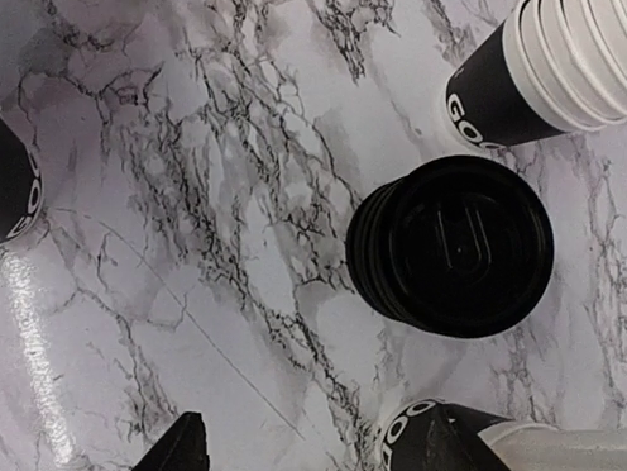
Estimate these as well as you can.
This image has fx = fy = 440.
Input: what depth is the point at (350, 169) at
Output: 28.3cm
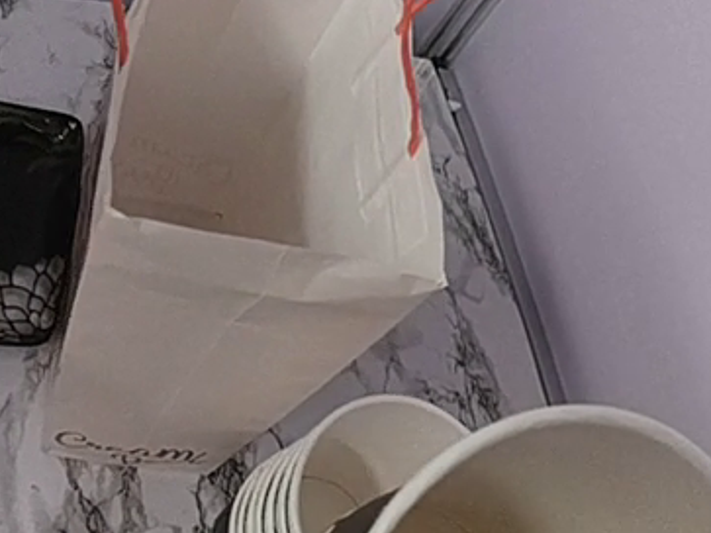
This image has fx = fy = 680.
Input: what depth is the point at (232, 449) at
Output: 36.7cm
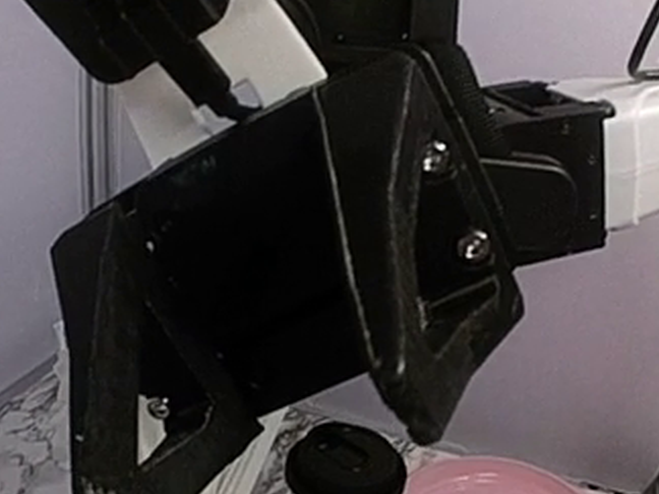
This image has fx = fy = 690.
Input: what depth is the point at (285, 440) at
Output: 68.6cm
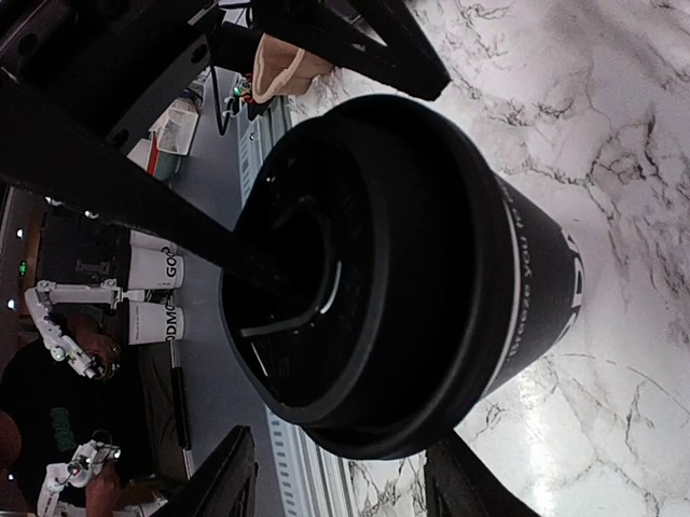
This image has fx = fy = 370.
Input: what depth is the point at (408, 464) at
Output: 20.1cm
